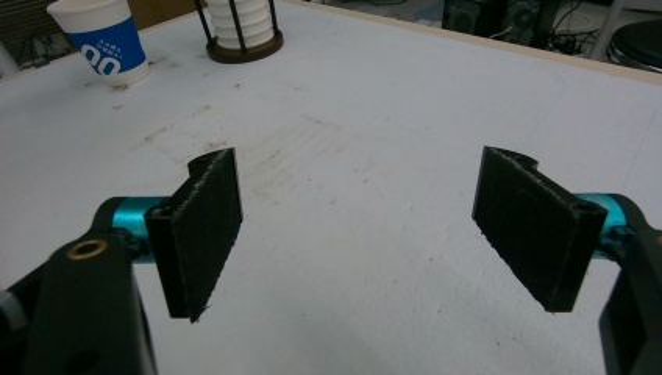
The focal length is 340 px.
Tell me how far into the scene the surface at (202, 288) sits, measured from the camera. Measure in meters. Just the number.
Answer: 0.082
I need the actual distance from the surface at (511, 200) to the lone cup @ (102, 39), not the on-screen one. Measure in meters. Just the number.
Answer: 0.454
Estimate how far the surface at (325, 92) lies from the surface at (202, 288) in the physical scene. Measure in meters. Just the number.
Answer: 0.311
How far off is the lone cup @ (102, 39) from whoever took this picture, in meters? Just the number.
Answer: 0.380
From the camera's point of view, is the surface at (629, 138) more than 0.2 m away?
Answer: yes
